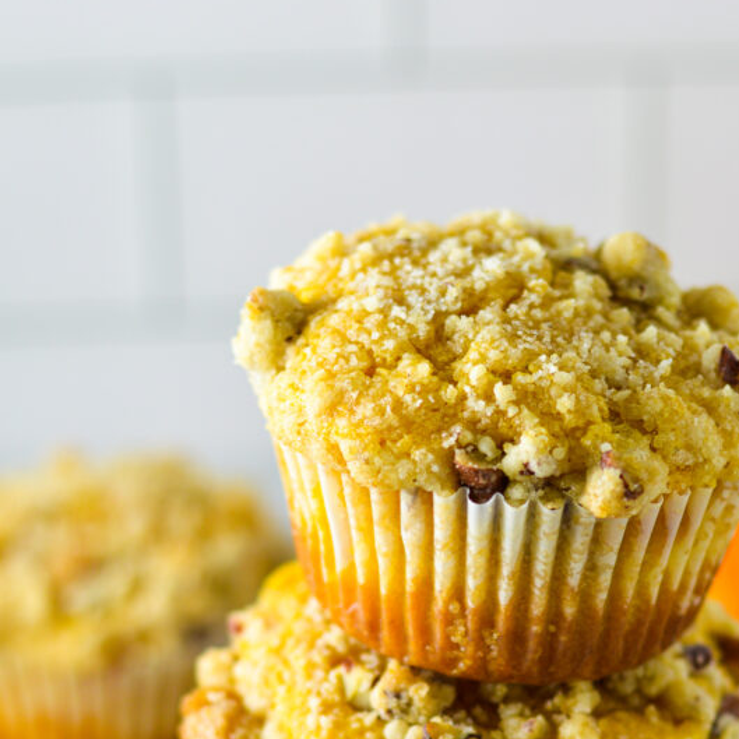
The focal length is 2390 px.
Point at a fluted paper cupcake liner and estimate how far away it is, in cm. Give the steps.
Location: (506, 573)
Edges: (299, 556), (707, 586)
Apparent span = √((707 - 299)² + (586 - 556)²) = 409 px
Real span ≈ 5.5 cm
Distance from the camera = focal length · real span / apparent span = 2390 · 5.5 / 409 = 32.1 cm
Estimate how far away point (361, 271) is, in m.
0.327
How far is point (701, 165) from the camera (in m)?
0.646
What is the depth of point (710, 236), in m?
0.651
